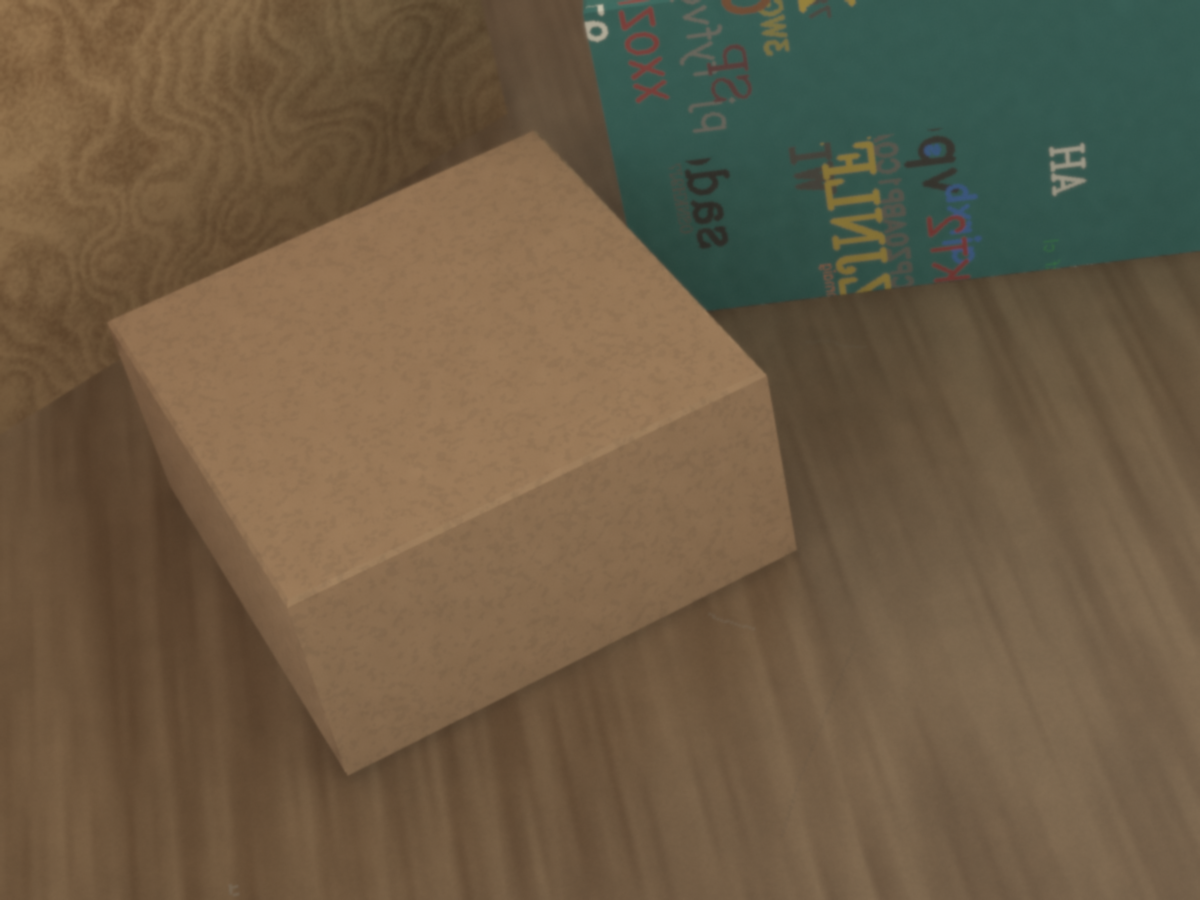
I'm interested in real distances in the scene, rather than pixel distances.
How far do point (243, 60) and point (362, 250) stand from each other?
69 mm

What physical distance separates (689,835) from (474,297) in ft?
0.35

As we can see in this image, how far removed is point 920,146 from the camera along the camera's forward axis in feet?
1.68

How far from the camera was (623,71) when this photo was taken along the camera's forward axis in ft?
1.64

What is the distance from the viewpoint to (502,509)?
0.45 m

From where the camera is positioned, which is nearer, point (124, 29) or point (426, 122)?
point (124, 29)

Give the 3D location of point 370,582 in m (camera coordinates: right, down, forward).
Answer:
(-0.038, 0.022, 0.442)

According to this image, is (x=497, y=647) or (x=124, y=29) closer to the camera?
(x=497, y=647)

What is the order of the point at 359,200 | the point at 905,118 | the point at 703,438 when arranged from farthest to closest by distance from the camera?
the point at 359,200 → the point at 905,118 → the point at 703,438

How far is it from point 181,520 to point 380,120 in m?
0.11

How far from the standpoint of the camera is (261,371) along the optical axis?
0.48 m

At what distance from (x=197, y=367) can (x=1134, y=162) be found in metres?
0.18

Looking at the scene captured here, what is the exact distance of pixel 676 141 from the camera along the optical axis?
0.51 metres

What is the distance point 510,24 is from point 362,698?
0.22 meters

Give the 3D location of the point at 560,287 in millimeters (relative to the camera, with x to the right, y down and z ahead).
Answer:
(-7, -29, 483)

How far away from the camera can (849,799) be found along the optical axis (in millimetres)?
443

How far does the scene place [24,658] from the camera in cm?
50.1

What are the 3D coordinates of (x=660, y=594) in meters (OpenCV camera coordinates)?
(0.011, 0.026, 0.476)

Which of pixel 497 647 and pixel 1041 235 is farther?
pixel 1041 235

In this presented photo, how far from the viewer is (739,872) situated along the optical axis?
17.16 inches

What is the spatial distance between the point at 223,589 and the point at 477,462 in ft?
0.25

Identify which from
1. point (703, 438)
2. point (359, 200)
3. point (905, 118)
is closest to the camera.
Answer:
point (703, 438)

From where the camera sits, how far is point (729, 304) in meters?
0.54
